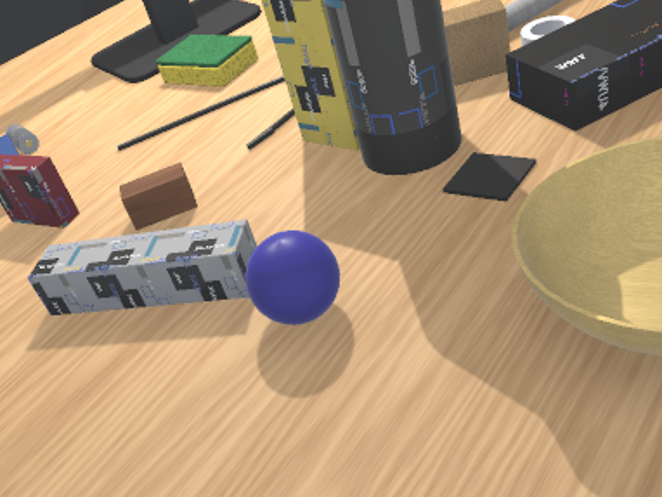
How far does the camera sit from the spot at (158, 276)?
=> 596 millimeters or so.
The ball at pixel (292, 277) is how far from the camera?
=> 515 millimeters from the camera.
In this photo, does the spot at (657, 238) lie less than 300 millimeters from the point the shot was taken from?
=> no
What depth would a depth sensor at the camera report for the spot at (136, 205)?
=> Depth: 707 millimeters.
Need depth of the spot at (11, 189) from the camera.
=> Its depth is about 759 millimeters.
